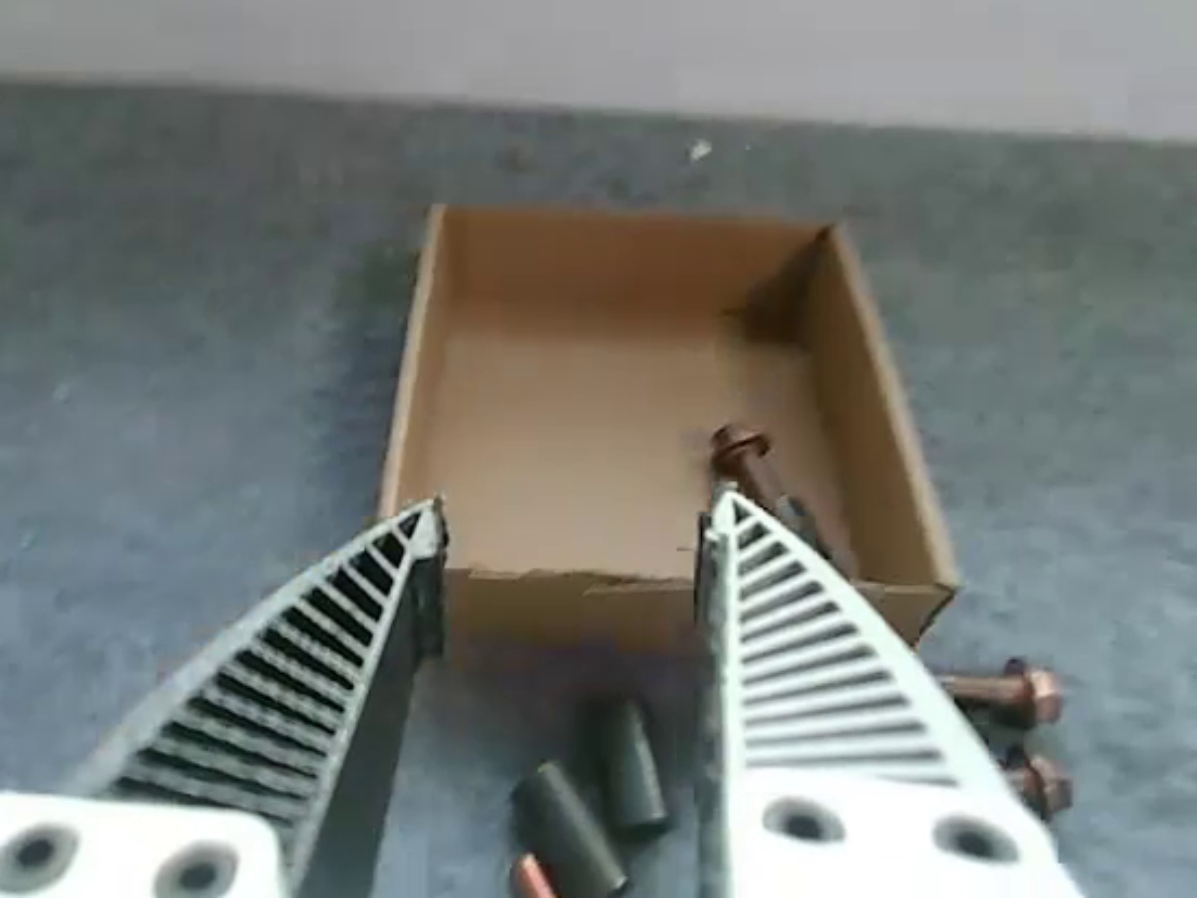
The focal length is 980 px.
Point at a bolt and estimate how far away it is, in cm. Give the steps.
Position in the image: (1035, 777)
Edge pixels: (1008, 750), (1066, 808)
Apparent size = √((1066 - 1008)² + (808 - 750)²) = 82 px
True size ≈ 2.2 cm
Distance from the camera = focal length × true size / apparent size = 980 × 2.2 / 82 = 26.3 cm
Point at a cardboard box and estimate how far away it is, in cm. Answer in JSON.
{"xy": [582, 345], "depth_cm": 37.8}
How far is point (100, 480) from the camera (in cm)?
33.7
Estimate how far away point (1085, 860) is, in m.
0.253
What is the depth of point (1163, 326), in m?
0.387
